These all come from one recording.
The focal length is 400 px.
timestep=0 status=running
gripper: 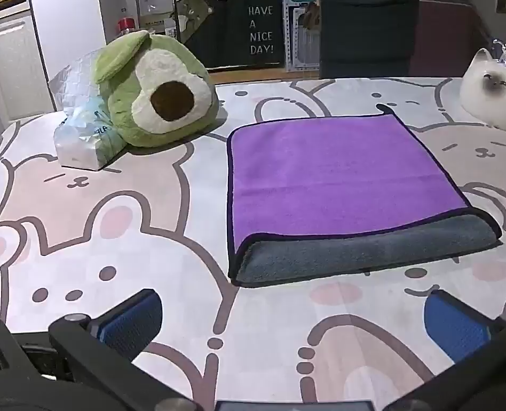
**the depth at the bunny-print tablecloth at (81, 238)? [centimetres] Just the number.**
45.4

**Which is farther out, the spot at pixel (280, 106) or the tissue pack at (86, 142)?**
spot at pixel (280, 106)

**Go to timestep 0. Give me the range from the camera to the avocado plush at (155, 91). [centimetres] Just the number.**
56.7

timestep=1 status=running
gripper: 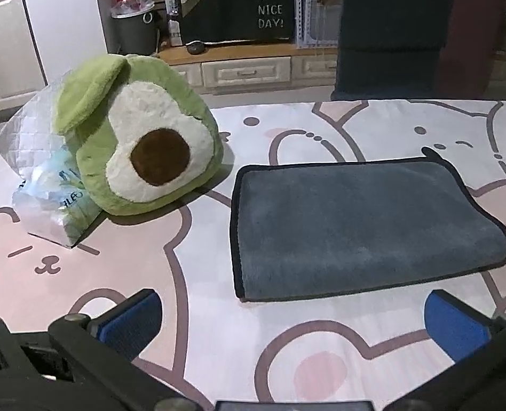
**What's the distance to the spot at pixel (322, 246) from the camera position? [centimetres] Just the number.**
39.9

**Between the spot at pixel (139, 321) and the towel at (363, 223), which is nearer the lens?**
spot at pixel (139, 321)

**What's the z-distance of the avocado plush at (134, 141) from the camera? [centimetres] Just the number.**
42.1

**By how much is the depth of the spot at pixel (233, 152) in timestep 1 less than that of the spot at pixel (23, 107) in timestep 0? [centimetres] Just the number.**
170.8

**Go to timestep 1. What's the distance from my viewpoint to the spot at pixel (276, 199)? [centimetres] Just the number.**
45.7

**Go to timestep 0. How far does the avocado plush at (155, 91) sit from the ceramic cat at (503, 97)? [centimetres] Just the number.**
57.0

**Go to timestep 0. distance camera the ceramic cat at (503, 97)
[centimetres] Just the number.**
56.3

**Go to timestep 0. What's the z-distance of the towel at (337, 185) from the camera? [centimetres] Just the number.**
49.2

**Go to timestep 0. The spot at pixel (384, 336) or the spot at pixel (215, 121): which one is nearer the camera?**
spot at pixel (384, 336)

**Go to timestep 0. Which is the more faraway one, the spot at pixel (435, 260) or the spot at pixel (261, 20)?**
spot at pixel (261, 20)

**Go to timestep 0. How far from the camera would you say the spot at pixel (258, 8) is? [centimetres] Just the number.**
204.9

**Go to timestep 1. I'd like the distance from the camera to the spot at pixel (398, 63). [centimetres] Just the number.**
119.6

